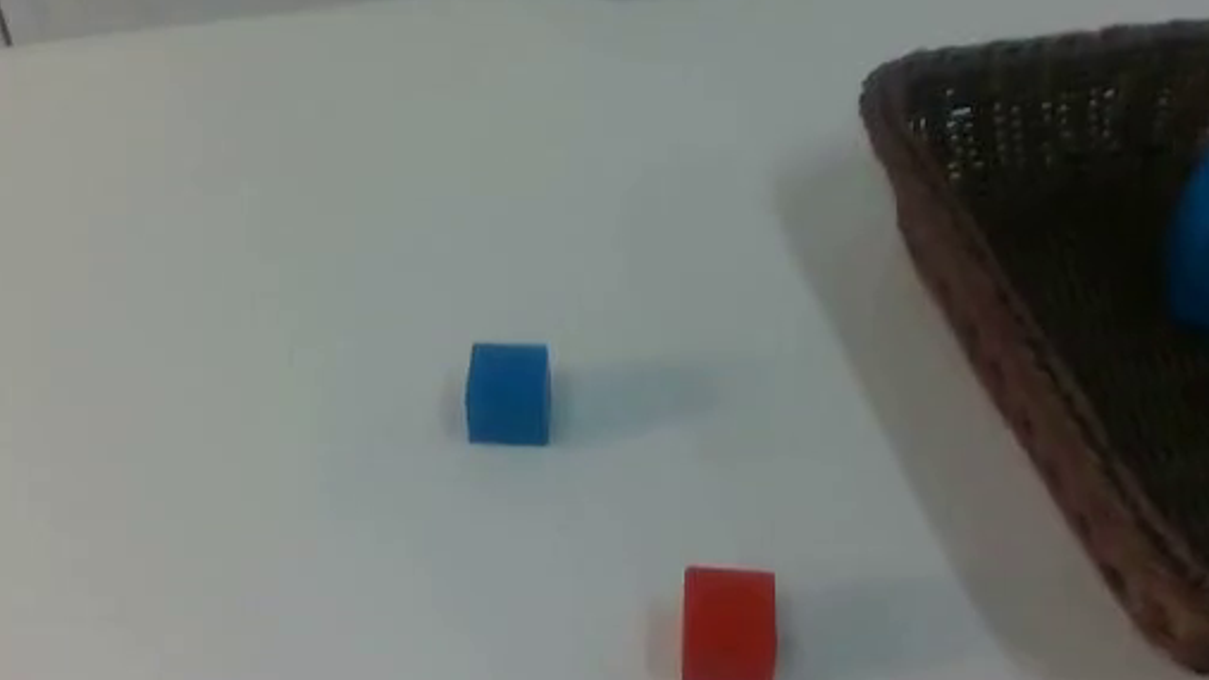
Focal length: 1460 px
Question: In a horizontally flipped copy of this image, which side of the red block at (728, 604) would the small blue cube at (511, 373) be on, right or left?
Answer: right

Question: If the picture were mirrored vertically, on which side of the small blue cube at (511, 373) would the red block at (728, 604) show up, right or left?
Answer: right

